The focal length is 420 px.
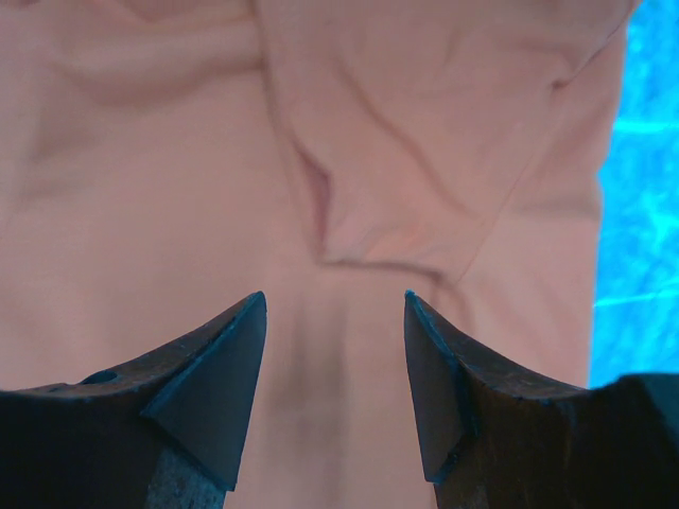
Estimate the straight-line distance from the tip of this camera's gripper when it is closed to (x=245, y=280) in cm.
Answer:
8.0

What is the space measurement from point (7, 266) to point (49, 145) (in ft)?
0.20

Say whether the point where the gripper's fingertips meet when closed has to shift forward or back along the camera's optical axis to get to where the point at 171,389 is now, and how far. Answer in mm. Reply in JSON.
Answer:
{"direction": "back", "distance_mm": 77}

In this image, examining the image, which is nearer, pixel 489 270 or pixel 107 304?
pixel 107 304

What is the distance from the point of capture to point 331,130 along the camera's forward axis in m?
0.21

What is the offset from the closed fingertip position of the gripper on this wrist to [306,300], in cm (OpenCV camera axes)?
(-1.7, 0.7, 7.3)

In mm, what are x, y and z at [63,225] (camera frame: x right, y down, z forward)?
(-134, -13, 194)

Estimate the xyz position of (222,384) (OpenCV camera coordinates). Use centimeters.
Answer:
(-3.0, 3.2, 9.9)

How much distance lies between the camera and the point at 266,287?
0.710 ft

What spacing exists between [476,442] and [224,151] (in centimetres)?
17.8

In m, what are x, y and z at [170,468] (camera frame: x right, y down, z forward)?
(-0.031, 0.038, 0.072)

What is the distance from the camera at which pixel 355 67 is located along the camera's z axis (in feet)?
0.67

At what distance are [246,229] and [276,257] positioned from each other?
2.0 centimetres

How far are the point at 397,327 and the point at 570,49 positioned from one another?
0.17 metres

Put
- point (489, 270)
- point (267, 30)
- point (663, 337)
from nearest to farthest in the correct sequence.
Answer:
point (267, 30) → point (489, 270) → point (663, 337)

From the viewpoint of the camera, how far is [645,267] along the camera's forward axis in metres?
0.27

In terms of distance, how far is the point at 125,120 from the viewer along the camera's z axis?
0.632 feet

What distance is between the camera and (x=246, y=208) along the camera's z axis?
8.20 inches

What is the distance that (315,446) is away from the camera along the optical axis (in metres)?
0.24

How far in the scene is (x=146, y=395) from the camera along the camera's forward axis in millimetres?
65

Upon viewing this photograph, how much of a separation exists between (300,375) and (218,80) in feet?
0.51

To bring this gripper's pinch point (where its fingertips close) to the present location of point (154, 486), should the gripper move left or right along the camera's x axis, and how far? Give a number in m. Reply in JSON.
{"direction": "left", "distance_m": 0.028}

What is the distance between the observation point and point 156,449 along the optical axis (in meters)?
0.07

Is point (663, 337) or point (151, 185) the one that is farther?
point (663, 337)

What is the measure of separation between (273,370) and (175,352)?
0.14 metres

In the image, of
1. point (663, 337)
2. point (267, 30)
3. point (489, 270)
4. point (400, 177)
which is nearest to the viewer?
point (267, 30)

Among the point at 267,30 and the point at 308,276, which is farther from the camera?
the point at 308,276
